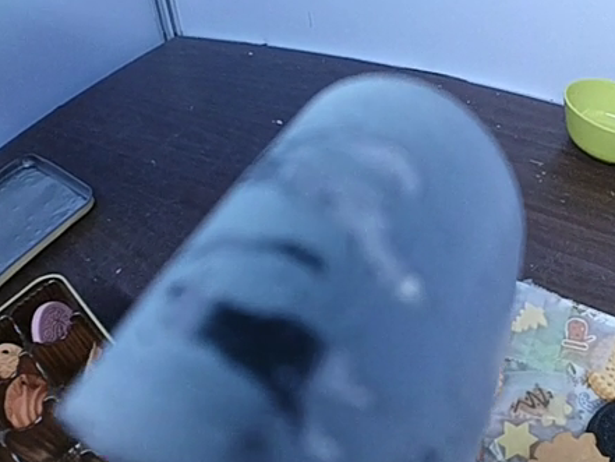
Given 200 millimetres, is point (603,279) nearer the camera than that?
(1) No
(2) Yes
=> 1
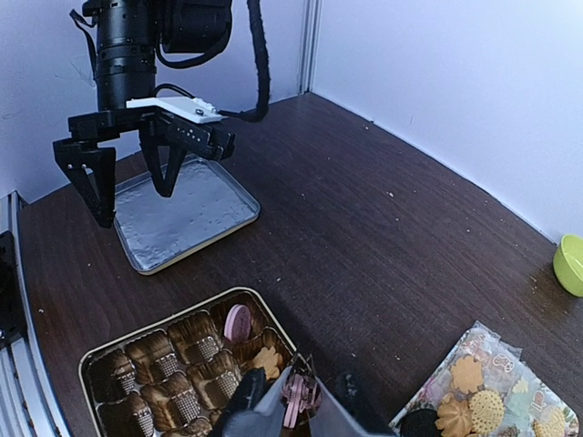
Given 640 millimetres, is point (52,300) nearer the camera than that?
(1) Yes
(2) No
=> 1
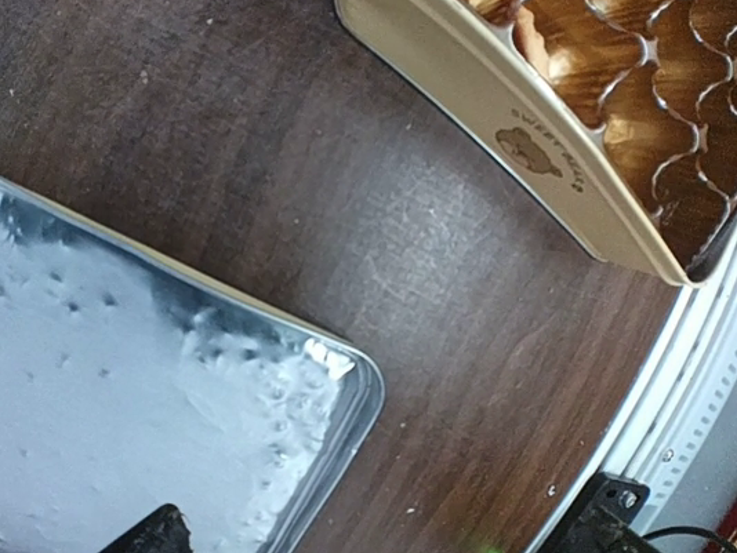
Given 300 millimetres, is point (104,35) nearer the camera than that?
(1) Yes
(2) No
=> 1
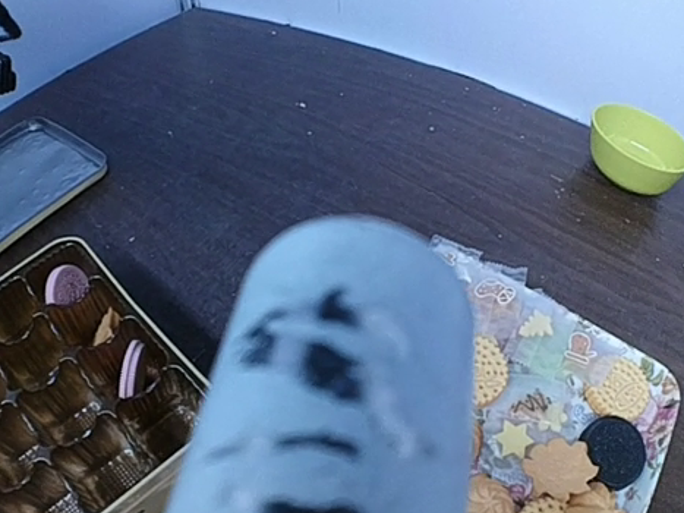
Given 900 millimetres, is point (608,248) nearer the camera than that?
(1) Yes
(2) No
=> 1
